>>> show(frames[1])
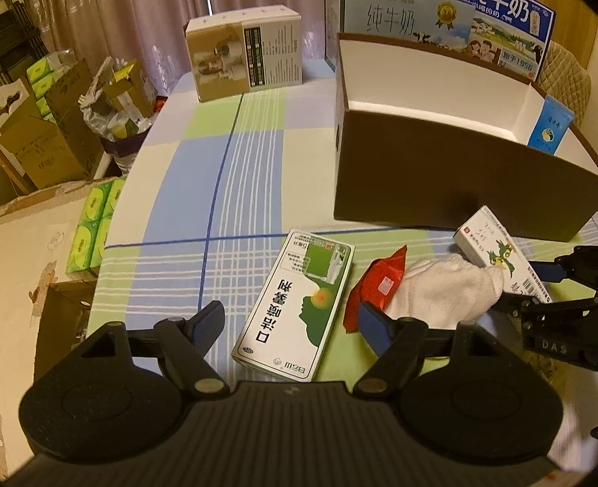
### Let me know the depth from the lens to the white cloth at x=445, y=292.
about 17 cm

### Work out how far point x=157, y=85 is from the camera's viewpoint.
about 121 cm

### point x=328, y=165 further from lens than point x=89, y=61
no

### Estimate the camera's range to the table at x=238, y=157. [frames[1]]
about 33 cm

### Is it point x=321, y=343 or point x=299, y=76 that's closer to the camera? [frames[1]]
point x=321, y=343

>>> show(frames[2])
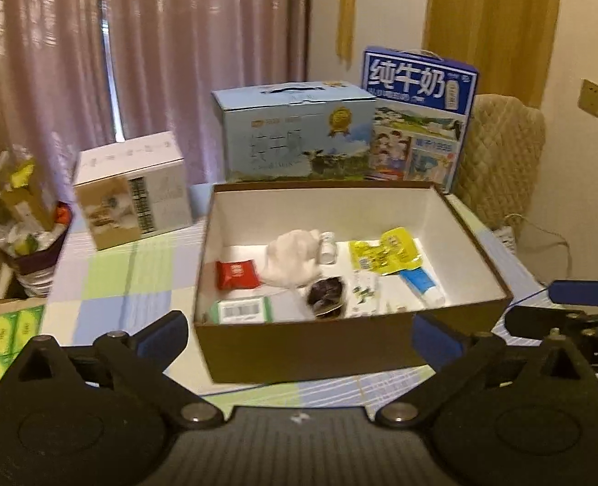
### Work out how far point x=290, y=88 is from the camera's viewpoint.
about 57 cm

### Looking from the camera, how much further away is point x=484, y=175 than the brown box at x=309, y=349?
about 48 cm

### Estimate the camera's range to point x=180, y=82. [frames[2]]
about 126 cm

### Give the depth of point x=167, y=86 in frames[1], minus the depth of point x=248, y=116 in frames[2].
73 cm

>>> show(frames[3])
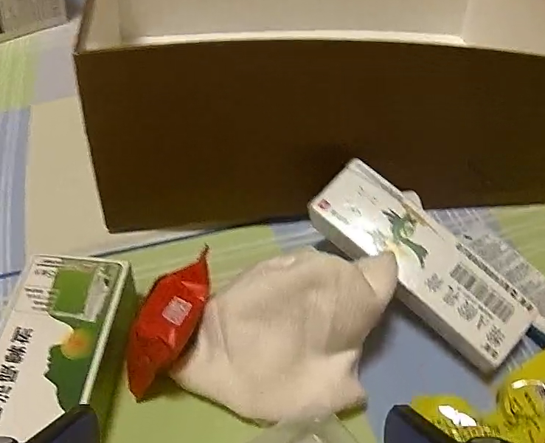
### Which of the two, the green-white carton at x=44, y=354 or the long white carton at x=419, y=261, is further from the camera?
the long white carton

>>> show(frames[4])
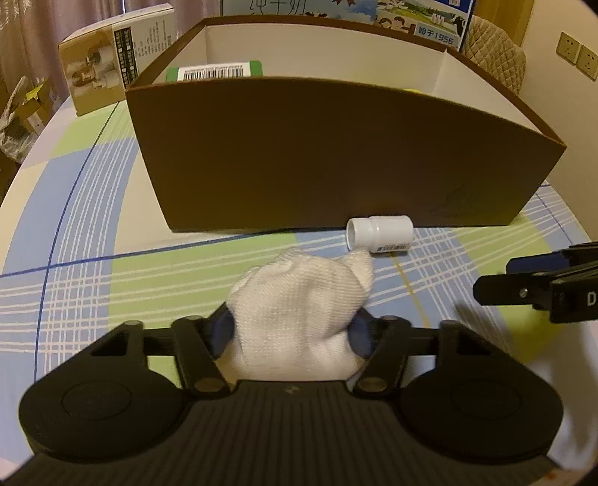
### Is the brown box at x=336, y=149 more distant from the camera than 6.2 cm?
yes

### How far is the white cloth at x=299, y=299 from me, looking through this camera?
about 12 cm

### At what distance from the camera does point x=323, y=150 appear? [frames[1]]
about 33 cm

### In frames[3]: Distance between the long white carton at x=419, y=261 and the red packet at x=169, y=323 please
about 12 cm

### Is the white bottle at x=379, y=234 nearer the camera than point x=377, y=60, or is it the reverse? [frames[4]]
the white bottle at x=379, y=234

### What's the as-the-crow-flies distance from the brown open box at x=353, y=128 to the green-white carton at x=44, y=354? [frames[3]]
about 19 cm

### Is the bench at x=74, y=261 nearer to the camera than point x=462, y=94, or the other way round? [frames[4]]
the bench at x=74, y=261

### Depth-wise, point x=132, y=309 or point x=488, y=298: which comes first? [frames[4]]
point x=488, y=298

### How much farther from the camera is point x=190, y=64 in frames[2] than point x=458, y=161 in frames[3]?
93 cm

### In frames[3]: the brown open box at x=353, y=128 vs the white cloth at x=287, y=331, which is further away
the brown open box

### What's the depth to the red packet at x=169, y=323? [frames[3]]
about 23 cm

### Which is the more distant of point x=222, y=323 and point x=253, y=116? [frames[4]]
point x=253, y=116

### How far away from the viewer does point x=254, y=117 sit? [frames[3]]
about 27 cm

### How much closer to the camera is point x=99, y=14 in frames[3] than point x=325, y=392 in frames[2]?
5 cm

